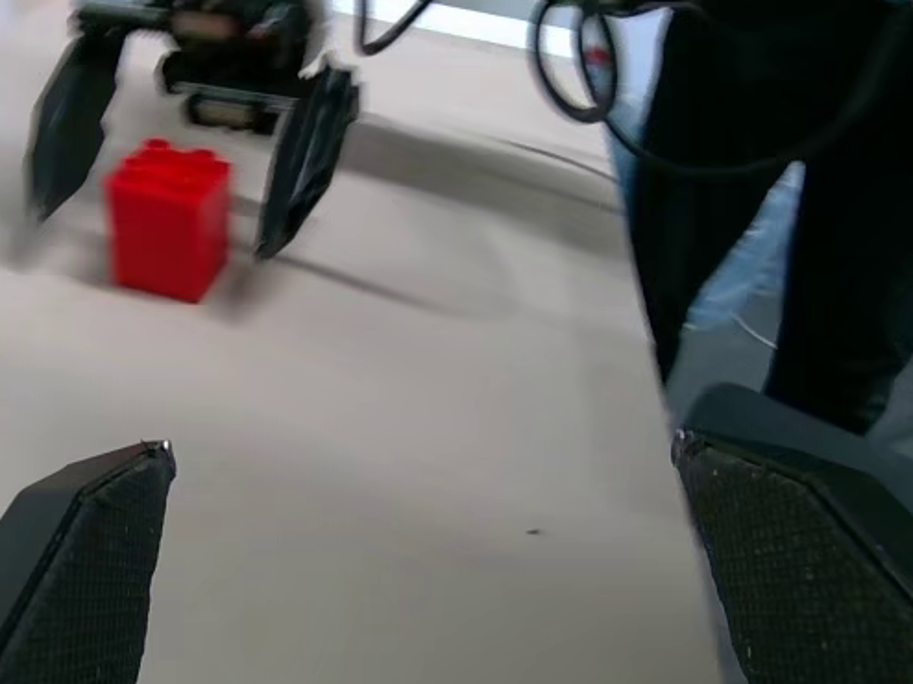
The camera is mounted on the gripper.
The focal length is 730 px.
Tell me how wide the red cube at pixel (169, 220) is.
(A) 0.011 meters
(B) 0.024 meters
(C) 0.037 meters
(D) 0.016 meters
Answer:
C
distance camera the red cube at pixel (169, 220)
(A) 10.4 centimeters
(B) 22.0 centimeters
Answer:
B
